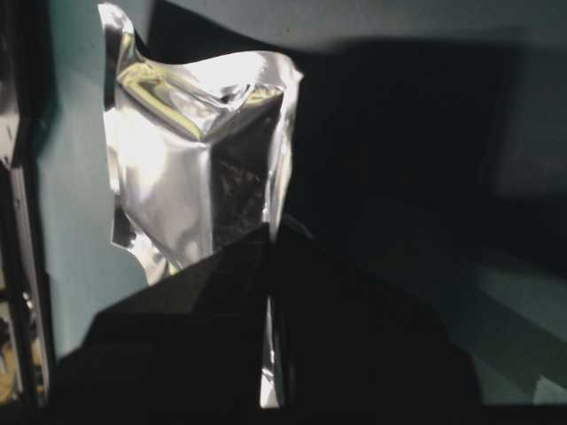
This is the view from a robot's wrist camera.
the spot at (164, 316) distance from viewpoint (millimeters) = 90
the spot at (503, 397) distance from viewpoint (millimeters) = 130
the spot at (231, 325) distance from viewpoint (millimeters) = 92
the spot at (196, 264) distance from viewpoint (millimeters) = 118
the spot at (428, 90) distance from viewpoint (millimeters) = 128
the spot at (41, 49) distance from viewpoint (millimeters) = 354
